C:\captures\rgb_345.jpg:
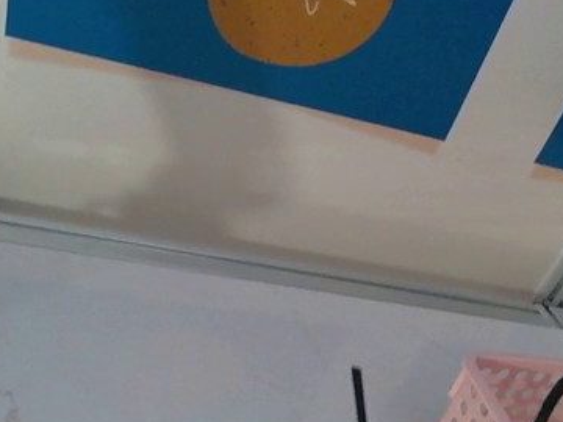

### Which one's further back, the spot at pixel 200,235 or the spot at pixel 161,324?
The spot at pixel 200,235

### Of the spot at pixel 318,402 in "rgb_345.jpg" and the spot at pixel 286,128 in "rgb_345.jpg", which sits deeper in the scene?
The spot at pixel 286,128 in "rgb_345.jpg"

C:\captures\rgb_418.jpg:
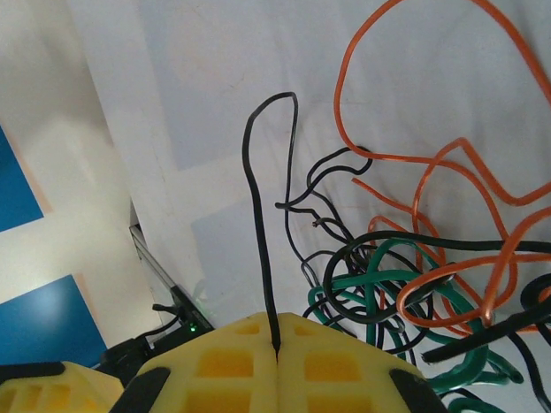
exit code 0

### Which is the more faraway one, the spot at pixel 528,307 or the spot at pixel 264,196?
The spot at pixel 264,196

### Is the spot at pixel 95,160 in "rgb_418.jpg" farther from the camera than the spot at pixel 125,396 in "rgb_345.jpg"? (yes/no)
Yes

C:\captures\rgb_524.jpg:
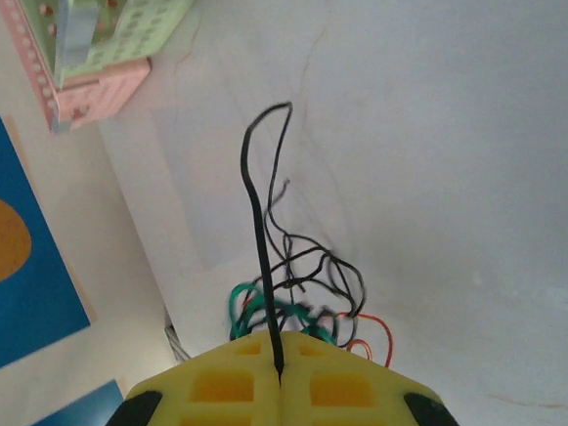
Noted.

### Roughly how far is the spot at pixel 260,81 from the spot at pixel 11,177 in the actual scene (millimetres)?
Approx. 643 mm

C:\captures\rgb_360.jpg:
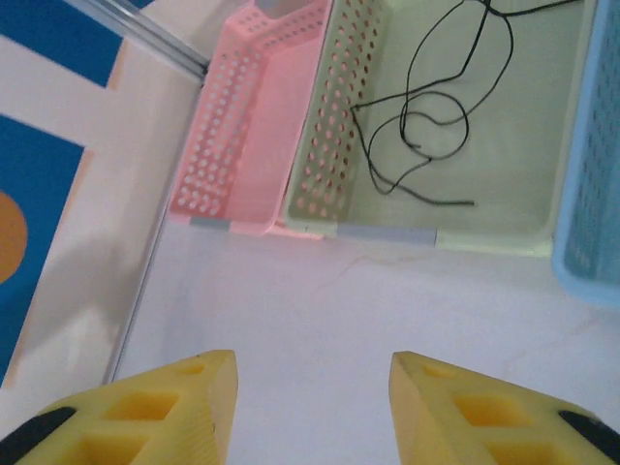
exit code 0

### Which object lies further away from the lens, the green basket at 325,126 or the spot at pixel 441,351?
The green basket at 325,126

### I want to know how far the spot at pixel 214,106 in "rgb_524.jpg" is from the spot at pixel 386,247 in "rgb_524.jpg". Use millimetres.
Approx. 157 mm

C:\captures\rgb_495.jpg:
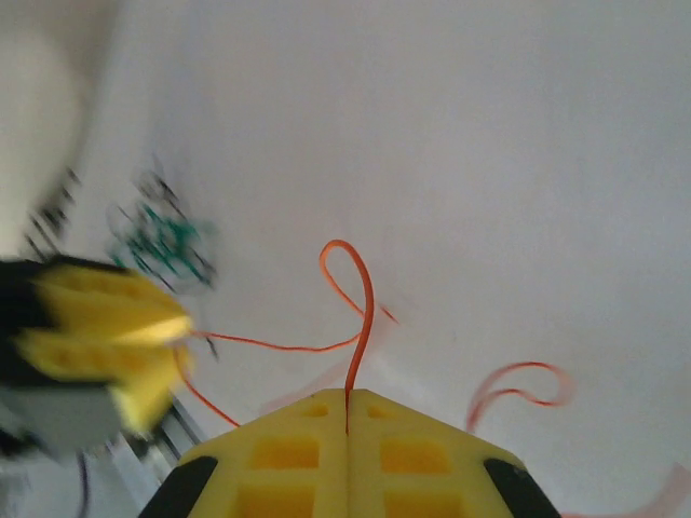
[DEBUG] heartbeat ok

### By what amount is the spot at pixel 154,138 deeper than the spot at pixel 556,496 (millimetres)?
Approx. 226 mm

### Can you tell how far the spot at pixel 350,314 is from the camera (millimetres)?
Approx. 279 mm

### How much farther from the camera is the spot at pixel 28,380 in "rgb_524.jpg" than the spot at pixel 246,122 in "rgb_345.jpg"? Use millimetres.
104 mm

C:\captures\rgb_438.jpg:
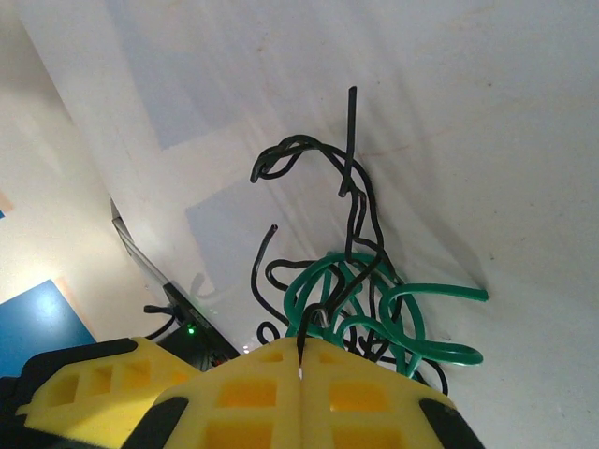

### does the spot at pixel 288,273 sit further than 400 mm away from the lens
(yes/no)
No

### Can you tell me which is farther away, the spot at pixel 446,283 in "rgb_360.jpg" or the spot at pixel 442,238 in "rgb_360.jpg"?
The spot at pixel 446,283 in "rgb_360.jpg"

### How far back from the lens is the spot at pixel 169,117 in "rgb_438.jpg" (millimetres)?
Approx. 203 mm

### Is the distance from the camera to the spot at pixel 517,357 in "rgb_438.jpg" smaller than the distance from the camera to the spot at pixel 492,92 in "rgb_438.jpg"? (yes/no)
No

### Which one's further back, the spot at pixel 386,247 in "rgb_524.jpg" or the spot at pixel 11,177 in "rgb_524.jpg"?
The spot at pixel 11,177 in "rgb_524.jpg"

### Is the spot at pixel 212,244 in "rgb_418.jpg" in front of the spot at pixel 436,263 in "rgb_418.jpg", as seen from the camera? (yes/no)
No

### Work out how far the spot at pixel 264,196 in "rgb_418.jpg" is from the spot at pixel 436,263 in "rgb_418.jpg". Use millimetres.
Approx. 113 mm

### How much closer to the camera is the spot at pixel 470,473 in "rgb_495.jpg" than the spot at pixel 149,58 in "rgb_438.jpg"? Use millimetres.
125 mm

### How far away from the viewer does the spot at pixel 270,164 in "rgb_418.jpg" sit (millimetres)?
Approx. 195 mm

